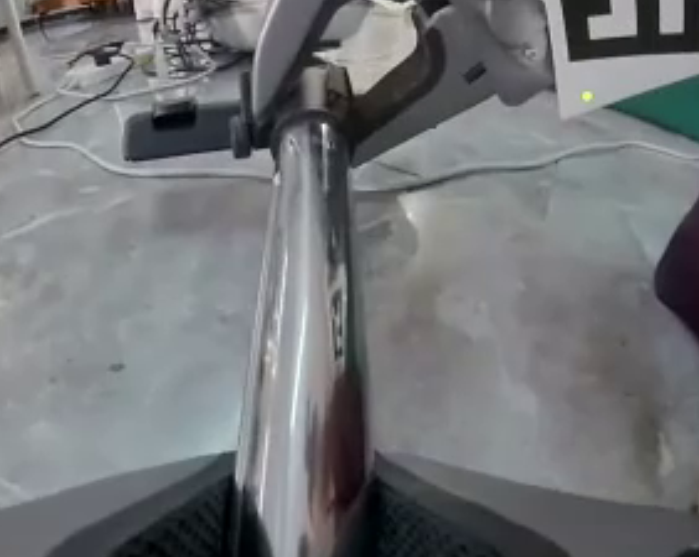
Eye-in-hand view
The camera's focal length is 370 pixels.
Measure how much further back point (578,246) is relative to point (529,518).
24.9 cm farther.
I need to know which of point (162,486) and point (442,77) is farther from the camera.
I'd go with point (442,77).
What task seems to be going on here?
The gripper seems to be holding or handling a shiny metal tube, possibly part of a vacuum cleaner, above the floor.
What's the distance to the chrome wand seen at (303,352) from the camera position?
Roughly 9.3 cm from the viewpoint.
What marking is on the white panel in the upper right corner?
A blocky black-and-white printed pattern
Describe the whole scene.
A shiny metal tube runs up the middle of the view from a gripper's dark jaws to a grey plastic part, over a grey, marked floor. A pale cable crosses the floor behind it, with more cords and clutter at the upper left. A black-and-white printed marker and a green surface are at the upper right, and a dark purple object is at the right edge.
